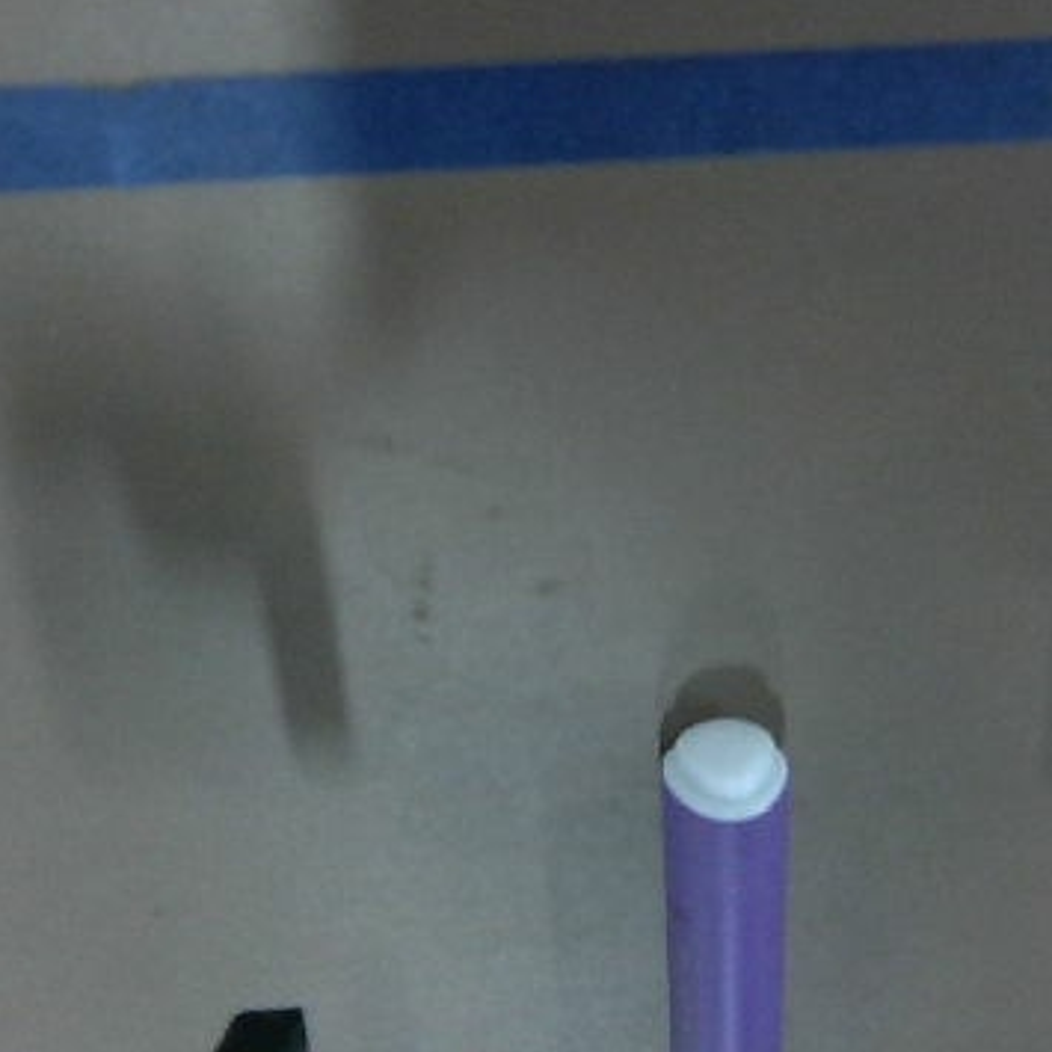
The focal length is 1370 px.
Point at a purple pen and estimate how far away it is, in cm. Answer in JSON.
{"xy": [727, 771], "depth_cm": 16.7}
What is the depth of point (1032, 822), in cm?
18.5
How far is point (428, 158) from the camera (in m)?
0.134
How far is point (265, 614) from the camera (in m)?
0.158
